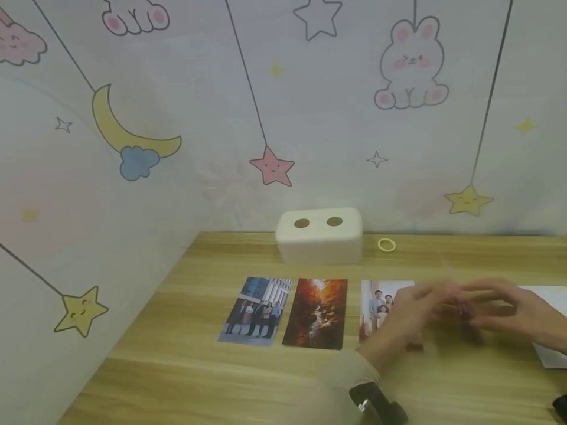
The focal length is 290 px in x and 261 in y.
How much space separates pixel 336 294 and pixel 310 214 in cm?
19.1

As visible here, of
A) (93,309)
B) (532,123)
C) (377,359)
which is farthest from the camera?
(93,309)

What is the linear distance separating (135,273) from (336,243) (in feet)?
1.328

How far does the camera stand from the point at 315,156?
0.575 meters

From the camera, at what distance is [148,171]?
0.659 m

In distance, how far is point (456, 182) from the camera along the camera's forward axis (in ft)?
1.733

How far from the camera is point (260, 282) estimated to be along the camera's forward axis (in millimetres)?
617

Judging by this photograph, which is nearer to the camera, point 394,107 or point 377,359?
point 377,359

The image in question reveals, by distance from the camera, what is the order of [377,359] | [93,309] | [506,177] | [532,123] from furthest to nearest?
[93,309]
[506,177]
[532,123]
[377,359]

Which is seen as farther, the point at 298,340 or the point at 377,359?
the point at 298,340

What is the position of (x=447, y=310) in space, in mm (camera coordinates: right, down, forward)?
(273, 182, 452)

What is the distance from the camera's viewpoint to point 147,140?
0.649 metres

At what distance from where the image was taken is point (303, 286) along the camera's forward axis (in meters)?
0.583

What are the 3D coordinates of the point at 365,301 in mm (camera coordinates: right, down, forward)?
(152, 183, 520)

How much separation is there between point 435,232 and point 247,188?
44.8cm

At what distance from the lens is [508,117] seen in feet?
1.369

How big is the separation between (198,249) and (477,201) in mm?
639

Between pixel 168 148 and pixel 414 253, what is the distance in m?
0.582

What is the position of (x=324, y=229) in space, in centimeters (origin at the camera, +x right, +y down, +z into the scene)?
(8.4, 3.9, 59.2)

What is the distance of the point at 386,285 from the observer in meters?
0.540

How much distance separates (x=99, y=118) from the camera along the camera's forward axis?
0.569 meters

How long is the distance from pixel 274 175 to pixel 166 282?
347 mm
